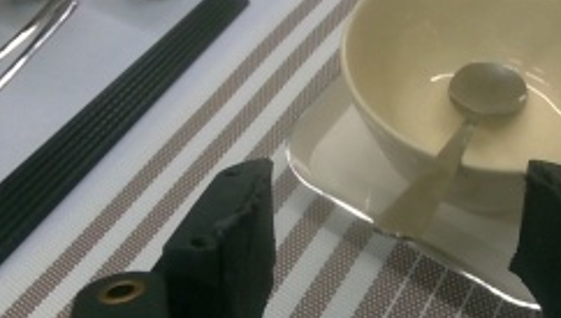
The square plate seen at 325,154 sits twenty-five centimetres from the camera.
Taking depth into account, the point at 154,117 and the point at 446,312 are nineteen centimetres apart.
Of the point at 416,112 and the point at 446,312, the shallower in depth is the point at 446,312.
The point at 548,286 sits eight centimetres from the camera.
Out of the point at 8,295 and the point at 154,117, the one further from the camera is the point at 154,117.
